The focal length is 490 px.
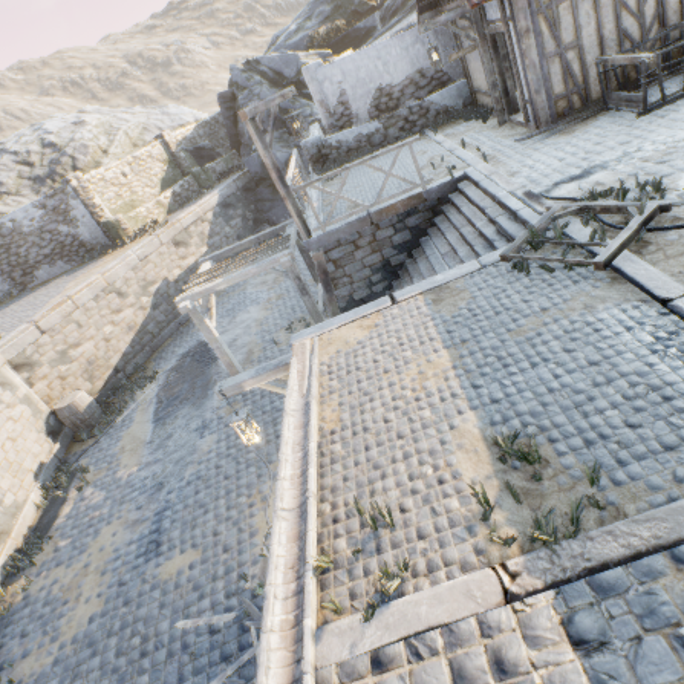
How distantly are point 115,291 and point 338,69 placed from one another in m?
11.0

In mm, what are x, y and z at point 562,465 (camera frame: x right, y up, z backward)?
(1772, -989, -3790)

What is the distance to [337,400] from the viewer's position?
5.86 m

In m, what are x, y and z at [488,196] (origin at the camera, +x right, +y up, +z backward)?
(2.94, 2.88, -9.44)

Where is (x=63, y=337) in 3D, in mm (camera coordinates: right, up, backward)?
(-8928, 164, -16712)

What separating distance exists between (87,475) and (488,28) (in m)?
15.5

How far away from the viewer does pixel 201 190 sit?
84.6 ft

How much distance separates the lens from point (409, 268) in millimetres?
11486

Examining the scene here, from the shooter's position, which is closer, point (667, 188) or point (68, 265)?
point (667, 188)

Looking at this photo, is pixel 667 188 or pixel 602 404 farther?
pixel 667 188

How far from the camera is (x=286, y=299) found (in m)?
18.3

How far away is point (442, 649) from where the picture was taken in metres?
3.10

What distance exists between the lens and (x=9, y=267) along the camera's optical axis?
22.1m

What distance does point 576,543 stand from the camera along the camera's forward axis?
322 cm

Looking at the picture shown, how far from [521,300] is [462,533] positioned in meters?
3.21

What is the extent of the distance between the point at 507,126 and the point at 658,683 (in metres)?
13.0

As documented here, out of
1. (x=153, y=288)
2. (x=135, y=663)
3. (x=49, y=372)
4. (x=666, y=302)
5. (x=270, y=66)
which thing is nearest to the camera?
(x=666, y=302)

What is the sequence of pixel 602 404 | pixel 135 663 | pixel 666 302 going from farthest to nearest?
pixel 135 663
pixel 666 302
pixel 602 404

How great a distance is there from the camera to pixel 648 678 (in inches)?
98.6

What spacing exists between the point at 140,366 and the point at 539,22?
53.5ft

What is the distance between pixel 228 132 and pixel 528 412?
2818 cm

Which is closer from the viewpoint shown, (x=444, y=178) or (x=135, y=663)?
(x=135, y=663)

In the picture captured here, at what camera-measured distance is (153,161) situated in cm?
2484
